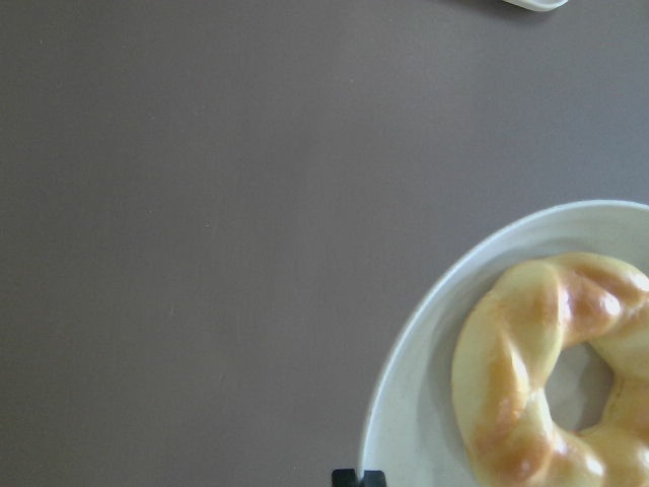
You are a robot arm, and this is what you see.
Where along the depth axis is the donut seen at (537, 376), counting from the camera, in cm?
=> About 16.0 cm.
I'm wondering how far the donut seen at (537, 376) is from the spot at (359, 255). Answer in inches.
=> About 6.7 in.
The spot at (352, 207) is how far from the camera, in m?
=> About 0.320 m.
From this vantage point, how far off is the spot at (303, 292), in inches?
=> About 12.1 in.
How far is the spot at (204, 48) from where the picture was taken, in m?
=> About 0.307 m.
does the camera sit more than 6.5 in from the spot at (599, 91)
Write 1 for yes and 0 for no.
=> 1
